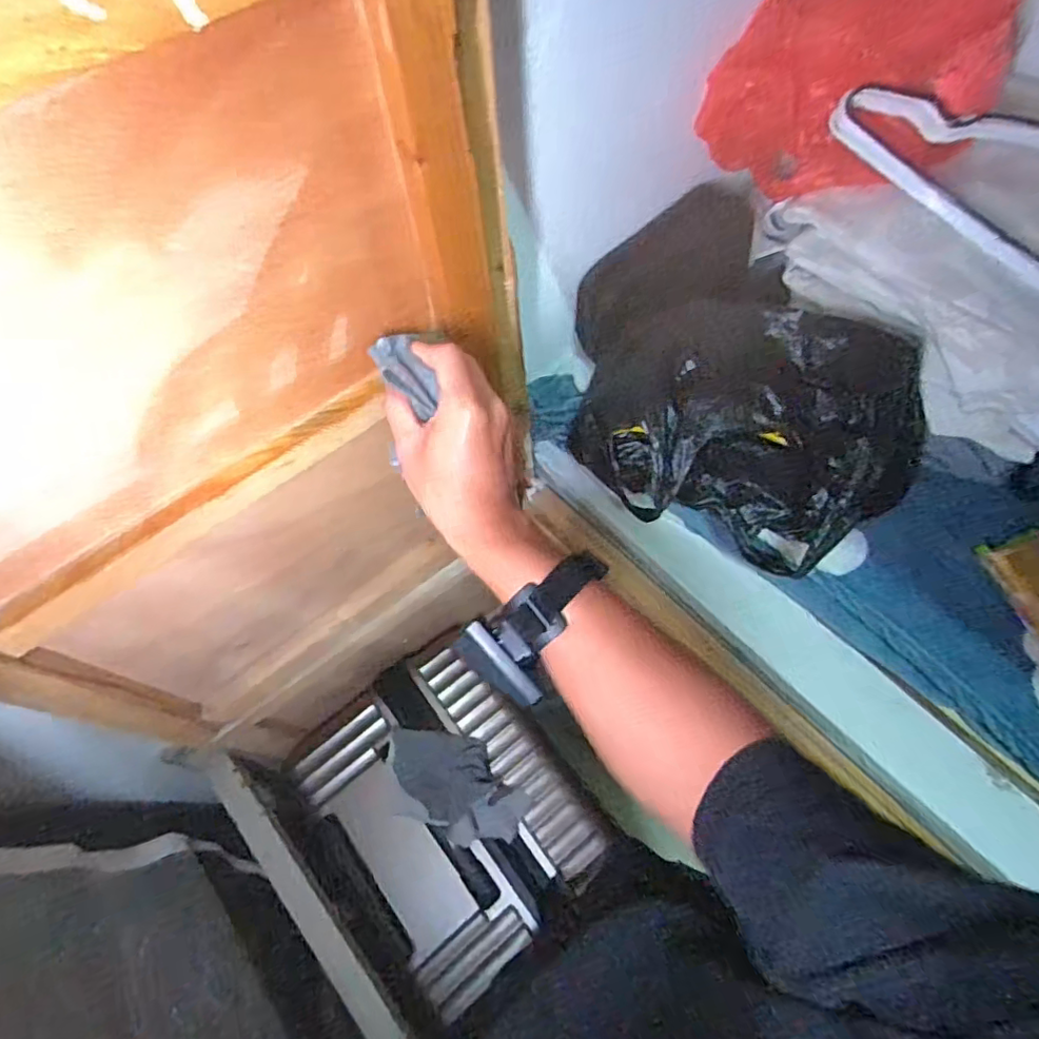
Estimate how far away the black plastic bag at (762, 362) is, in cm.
57.3
